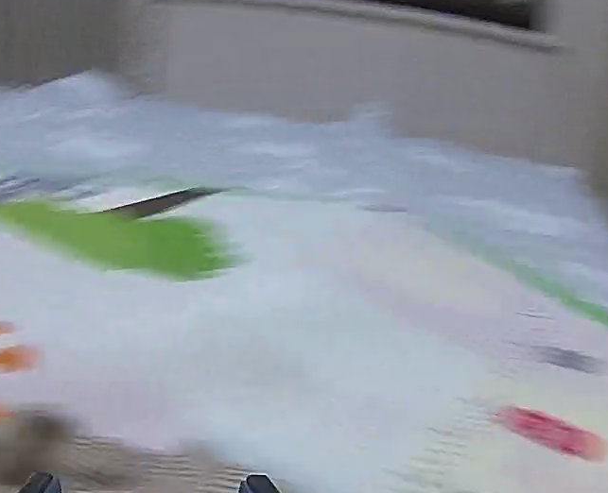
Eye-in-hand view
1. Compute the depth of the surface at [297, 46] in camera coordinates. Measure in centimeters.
Roughly 215.4 centimeters.
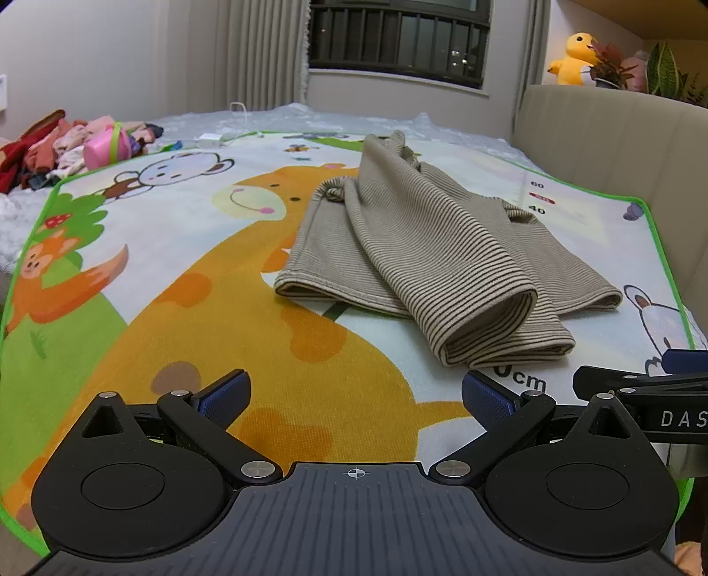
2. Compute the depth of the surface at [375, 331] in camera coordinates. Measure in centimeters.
Roughly 22.7 centimeters.
